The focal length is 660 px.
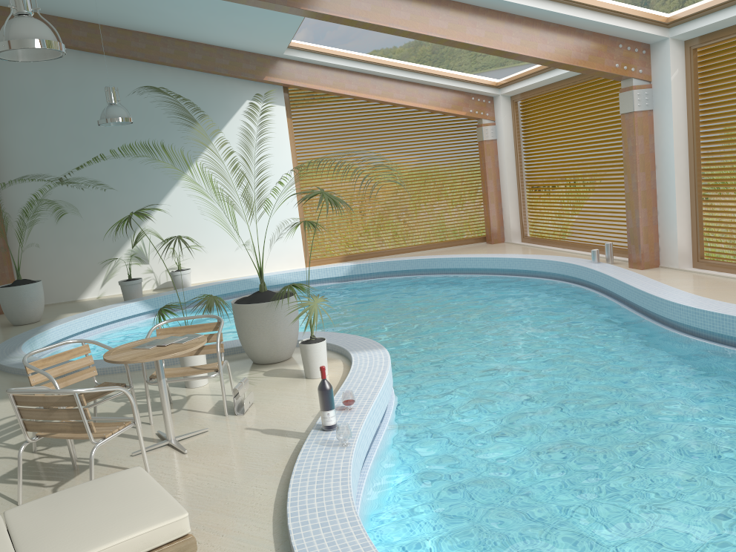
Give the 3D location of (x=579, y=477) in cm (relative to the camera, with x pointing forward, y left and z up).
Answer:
(409, -132, -125)

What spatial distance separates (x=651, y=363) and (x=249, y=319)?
12.4ft

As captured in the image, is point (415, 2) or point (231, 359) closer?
point (231, 359)

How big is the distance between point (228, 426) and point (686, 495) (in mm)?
3096

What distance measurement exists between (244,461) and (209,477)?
259 millimetres

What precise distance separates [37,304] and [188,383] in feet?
19.1

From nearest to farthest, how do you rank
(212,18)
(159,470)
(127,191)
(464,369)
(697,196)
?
(159,470)
(464,369)
(697,196)
(212,18)
(127,191)

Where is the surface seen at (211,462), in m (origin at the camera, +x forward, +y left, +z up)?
(4.30, 1.02, -1.22)

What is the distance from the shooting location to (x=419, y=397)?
19.2ft

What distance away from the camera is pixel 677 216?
8874 mm

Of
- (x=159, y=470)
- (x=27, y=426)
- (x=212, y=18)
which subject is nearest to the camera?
(x=27, y=426)

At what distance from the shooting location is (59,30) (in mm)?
11601

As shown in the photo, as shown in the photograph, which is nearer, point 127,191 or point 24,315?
point 24,315

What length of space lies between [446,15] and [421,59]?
11.7 m

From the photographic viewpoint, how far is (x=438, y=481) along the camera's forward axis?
424 centimetres

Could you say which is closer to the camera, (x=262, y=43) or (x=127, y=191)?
(x=262, y=43)

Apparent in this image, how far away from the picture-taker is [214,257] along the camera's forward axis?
513 inches

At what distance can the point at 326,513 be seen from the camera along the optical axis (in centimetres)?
332

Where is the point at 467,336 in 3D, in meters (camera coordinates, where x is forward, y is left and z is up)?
(7.76, -1.18, -0.71)

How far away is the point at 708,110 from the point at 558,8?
2481 mm

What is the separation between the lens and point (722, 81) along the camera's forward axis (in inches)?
332

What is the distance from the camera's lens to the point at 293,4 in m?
7.71

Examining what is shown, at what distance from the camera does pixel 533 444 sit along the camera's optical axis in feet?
15.2
